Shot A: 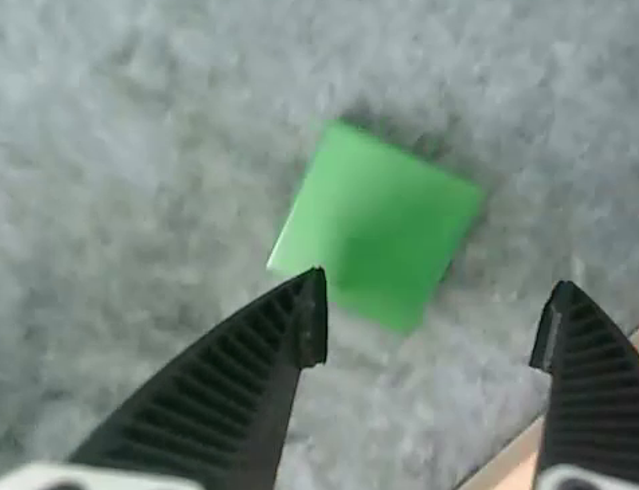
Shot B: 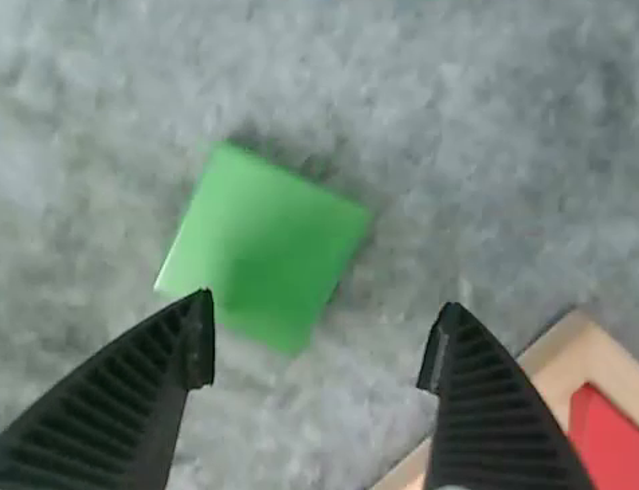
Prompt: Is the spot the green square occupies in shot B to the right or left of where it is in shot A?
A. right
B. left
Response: B

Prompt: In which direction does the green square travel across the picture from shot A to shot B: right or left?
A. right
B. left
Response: B

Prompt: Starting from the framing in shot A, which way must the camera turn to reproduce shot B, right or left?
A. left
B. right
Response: B

